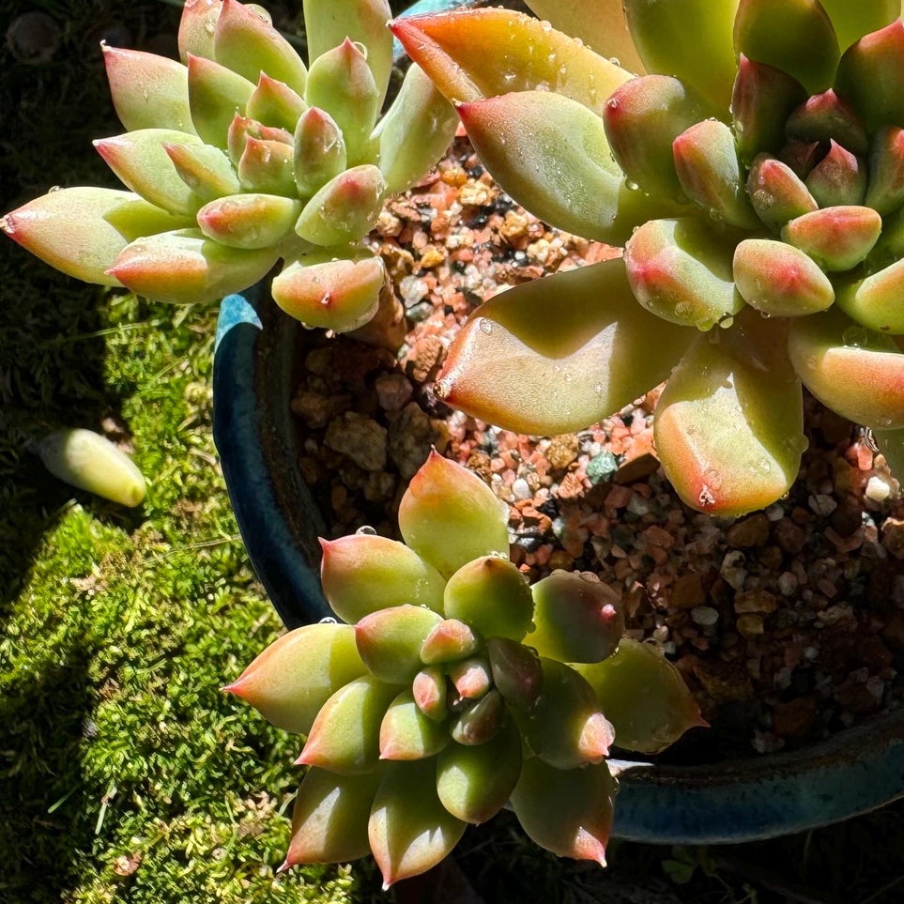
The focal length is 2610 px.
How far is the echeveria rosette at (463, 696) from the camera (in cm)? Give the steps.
Opposite edges: (315, 623), (602, 865)
True span ≈ 7.3 cm
Apparent span = √((602 - 315)² + (865 - 623)²) = 375 px
Distance = focal length · true span / apparent span = 2610 · 7.3 / 375 = 50.8 cm
